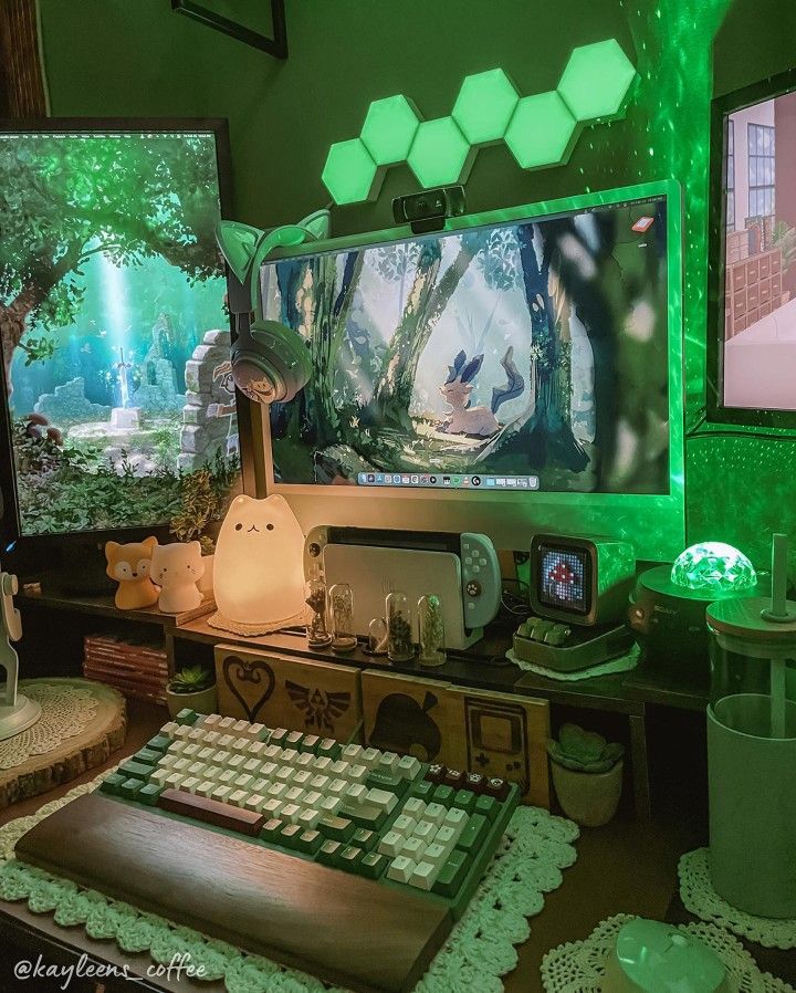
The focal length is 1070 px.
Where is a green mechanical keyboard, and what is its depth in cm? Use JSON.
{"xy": [325, 801], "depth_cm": 101.7}
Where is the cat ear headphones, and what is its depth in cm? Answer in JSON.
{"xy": [262, 338], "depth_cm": 127.6}
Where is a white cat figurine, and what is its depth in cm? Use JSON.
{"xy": [259, 562], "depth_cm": 127.8}
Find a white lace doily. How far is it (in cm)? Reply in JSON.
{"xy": [580, 673], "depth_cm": 107.5}
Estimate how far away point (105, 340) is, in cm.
145.1
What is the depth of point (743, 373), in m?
1.067
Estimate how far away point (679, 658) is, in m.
1.030
